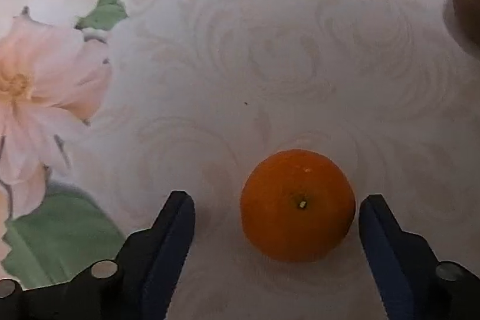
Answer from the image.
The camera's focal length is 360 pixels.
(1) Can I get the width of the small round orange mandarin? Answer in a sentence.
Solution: The true width of the small round orange mandarin is 3.6cm.
